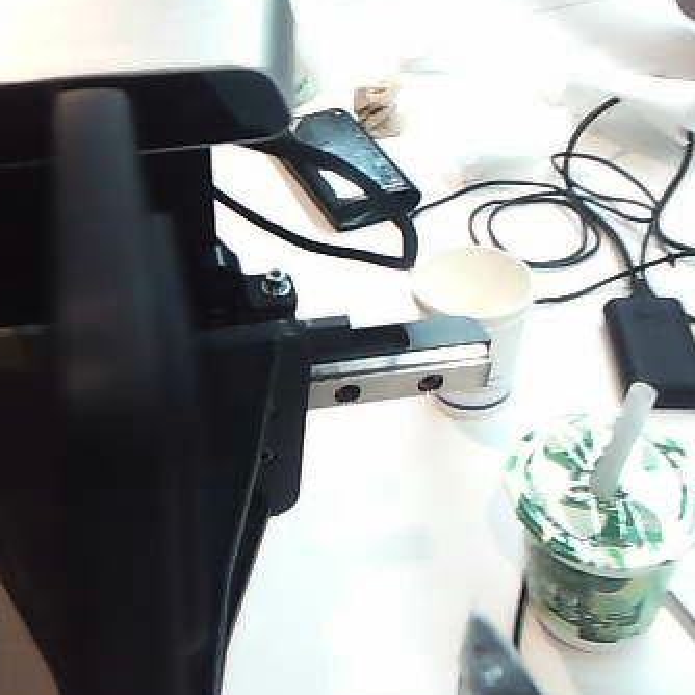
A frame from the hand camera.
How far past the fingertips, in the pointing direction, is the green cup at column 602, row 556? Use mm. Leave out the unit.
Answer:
226
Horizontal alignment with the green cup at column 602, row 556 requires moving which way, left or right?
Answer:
right
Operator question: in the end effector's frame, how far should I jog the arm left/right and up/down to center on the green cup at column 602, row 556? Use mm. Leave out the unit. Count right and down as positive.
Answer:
(131, 249)
